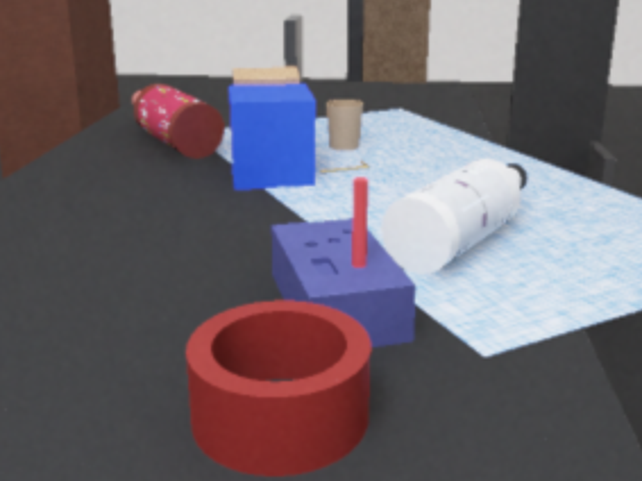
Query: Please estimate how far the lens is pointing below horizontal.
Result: about 23 deg
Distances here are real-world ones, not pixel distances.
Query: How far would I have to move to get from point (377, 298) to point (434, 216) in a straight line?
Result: about 0.120m
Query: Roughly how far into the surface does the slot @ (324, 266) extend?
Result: about 0.005m
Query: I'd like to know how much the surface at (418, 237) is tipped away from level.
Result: about 90 deg
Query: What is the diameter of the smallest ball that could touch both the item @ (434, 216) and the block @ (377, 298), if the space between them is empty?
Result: about 0.020m
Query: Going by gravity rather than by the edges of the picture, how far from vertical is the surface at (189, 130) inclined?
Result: about 0 deg
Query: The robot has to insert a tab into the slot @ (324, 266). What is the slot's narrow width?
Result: about 0.014m
